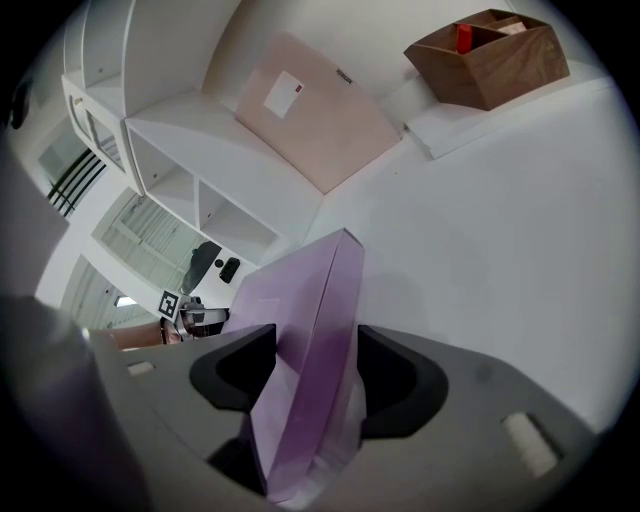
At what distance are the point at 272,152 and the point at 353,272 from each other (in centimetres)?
36.9

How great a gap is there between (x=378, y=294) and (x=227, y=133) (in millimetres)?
426

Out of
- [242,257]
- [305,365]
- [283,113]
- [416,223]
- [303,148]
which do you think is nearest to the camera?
[305,365]

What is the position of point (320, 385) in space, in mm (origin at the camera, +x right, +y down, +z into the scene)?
(1, 83, 76)

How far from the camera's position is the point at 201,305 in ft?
1.04

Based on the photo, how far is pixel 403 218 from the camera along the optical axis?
0.14m

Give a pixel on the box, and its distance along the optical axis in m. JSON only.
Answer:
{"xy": [309, 330], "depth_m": 0.089}

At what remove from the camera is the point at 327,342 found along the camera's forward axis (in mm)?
90

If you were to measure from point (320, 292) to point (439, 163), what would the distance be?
0.626ft

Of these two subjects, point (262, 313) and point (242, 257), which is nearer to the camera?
point (262, 313)

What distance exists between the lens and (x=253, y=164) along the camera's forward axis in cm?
28.8

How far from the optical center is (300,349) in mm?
84

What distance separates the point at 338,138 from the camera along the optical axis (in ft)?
0.89

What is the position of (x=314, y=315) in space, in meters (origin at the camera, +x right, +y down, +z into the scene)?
(-0.003, 0.041, 0.094)

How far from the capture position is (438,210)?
0.362ft

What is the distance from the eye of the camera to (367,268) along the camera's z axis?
0.474ft

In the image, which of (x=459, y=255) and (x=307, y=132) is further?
(x=307, y=132)
